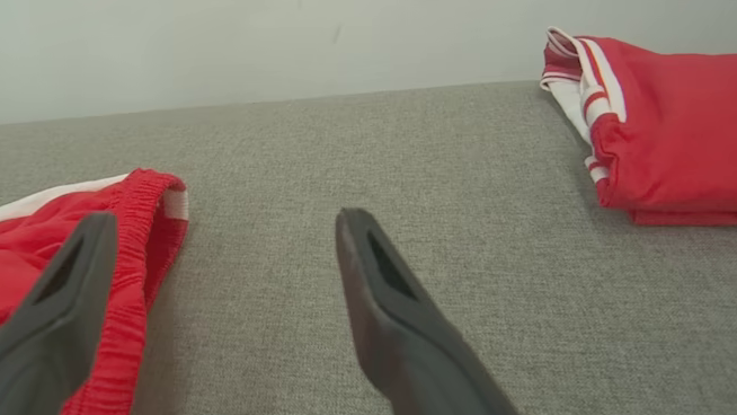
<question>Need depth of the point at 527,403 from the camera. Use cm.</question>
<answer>Approximately 18.6 centimeters.</answer>
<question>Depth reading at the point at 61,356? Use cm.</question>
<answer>Approximately 7.5 centimeters.</answer>
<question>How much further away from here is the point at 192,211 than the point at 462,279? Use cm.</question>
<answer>Approximately 4.7 centimeters.</answer>
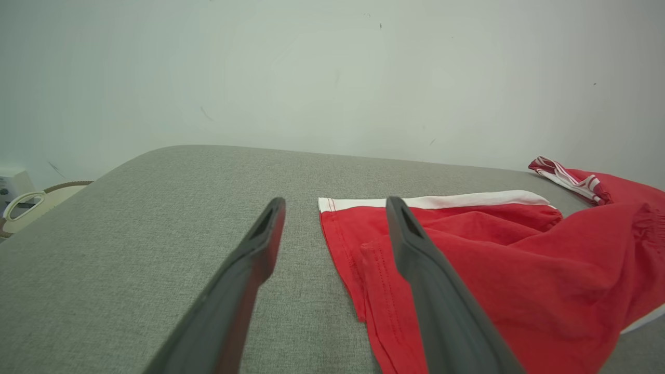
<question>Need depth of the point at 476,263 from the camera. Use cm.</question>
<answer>Approximately 18.7 centimeters.</answer>
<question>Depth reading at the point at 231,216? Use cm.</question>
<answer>Approximately 27.3 centimeters.</answer>
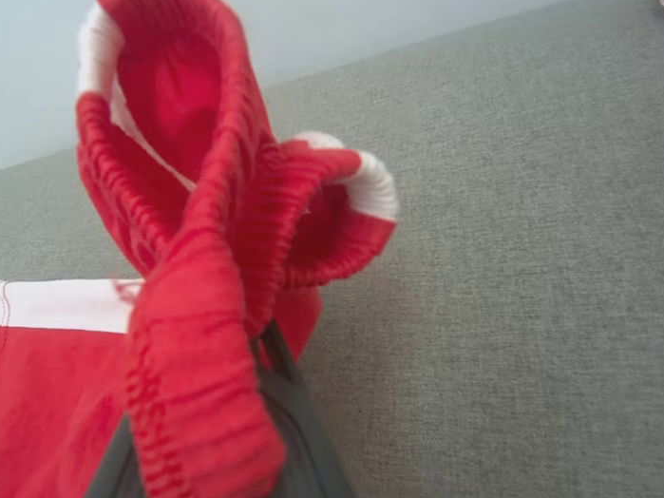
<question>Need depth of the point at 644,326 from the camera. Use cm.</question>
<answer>Approximately 15.9 centimeters.</answer>
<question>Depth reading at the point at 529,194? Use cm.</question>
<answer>Approximately 20.3 centimeters.</answer>
